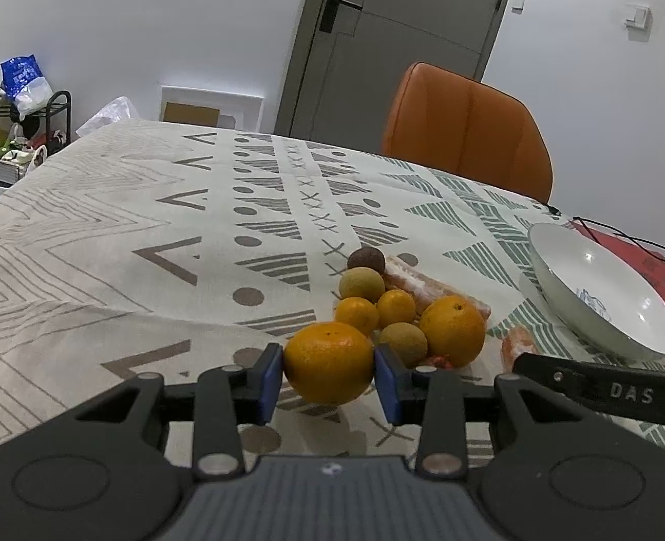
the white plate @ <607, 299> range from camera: 34.4 cm
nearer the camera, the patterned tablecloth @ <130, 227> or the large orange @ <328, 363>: The large orange
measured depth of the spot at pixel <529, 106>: 127.2 cm
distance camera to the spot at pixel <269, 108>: 155.3 cm
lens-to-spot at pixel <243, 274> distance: 23.6 cm
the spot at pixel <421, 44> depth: 147.4 cm
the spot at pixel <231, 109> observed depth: 150.8 cm
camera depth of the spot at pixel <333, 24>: 138.0 cm
